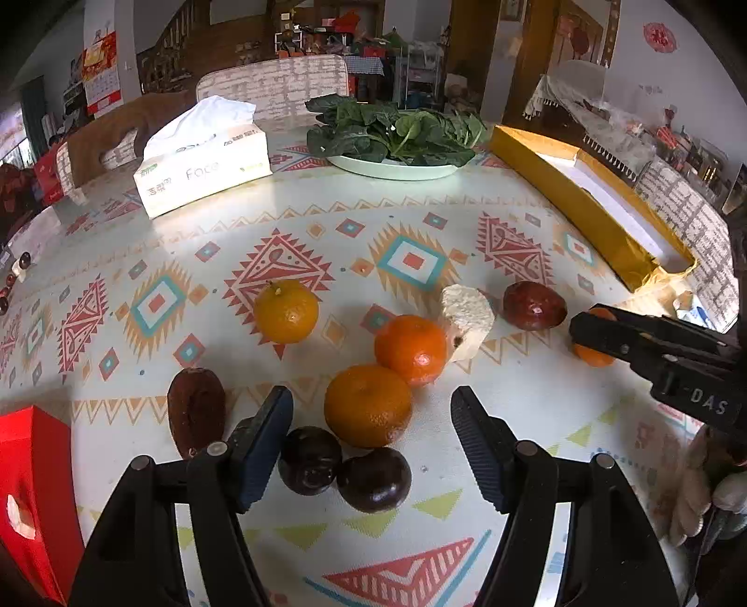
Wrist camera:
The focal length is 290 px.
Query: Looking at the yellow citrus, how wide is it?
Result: Approximately 33 mm
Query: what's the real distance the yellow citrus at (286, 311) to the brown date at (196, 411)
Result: Approximately 63 mm
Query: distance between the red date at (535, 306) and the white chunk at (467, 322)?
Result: Approximately 47 mm
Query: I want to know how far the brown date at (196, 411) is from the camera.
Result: Approximately 101 mm
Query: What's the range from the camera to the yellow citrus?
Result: Approximately 132 mm
